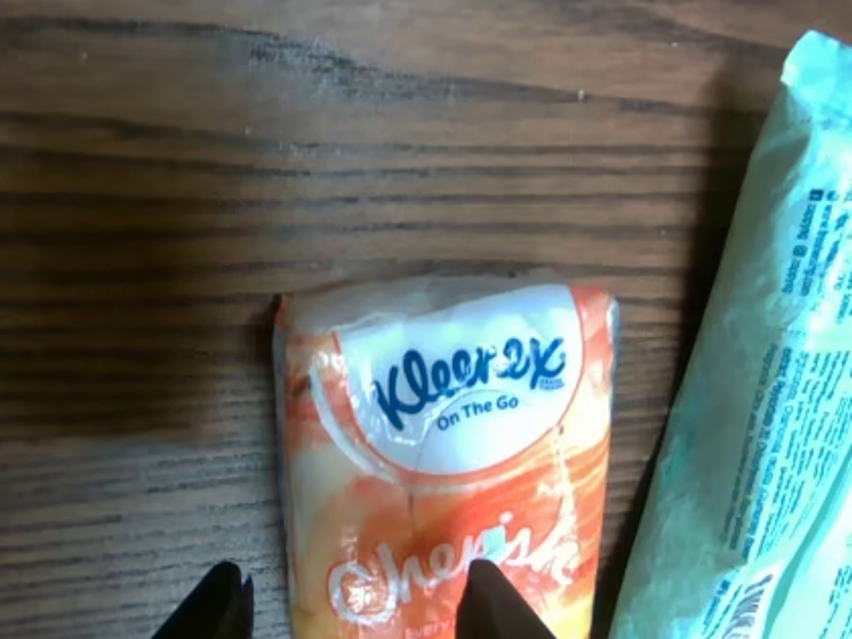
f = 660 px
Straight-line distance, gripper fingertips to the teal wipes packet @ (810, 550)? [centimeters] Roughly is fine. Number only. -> 10
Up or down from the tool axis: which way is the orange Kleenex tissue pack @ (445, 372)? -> up
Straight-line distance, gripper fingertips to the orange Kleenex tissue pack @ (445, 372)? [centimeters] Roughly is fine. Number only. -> 4
